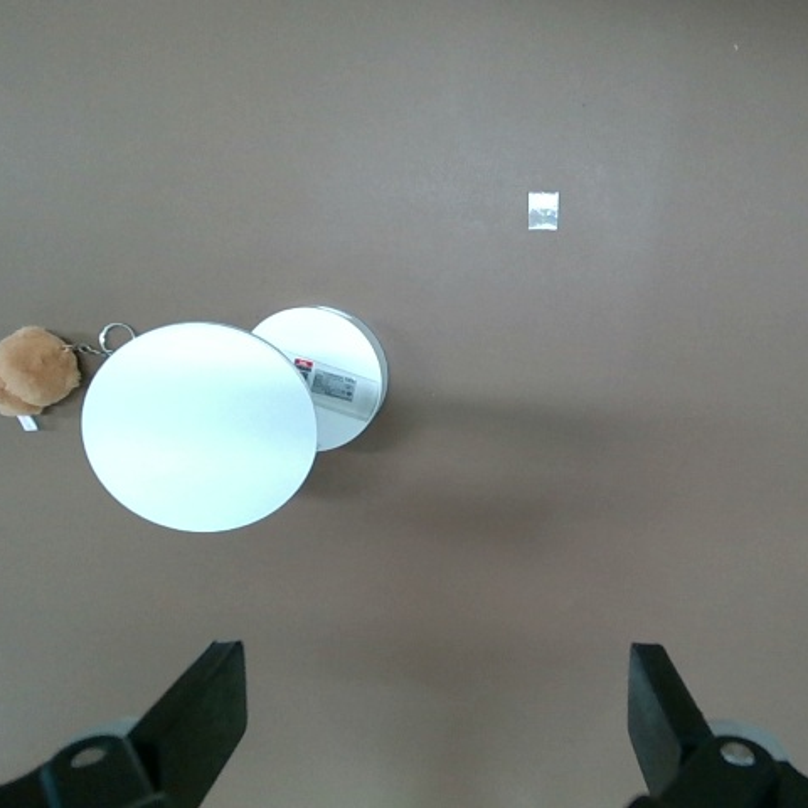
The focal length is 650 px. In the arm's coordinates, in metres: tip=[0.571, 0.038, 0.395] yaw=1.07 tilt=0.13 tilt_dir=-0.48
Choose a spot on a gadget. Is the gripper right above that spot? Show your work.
Gadget: pixel (199, 426)
Going straight down, the gripper lands at: (466, 379)
Error right in the image: about -0.137 m
Error up in the image: about 0.016 m (as if seen from straight overhead; perspective puts the point's pixel below the landing spot)
Image right, in the arm's axes = (cos(yaw), sin(yaw)) = (cos(1.07), sin(1.07)) = (0.480, 0.877)
Image up, in the arm's axes = (-sin(yaw), cos(yaw)) = (-0.877, 0.480)
Move = error right * image right + error up * image up = -0.137 * (0.480, 0.877) + 0.016 * (-0.877, 0.480) = (-0.080, -0.112) m
Target = tip + move = (0.571, 0.038) + (-0.080, -0.112) = (0.491, -0.074) m
Distance to move = sqrt((-0.080)^2 + (-0.112)^2) = 0.138 m
Lined up (within 0.02 m)? 0.138 >= 0.02, so no
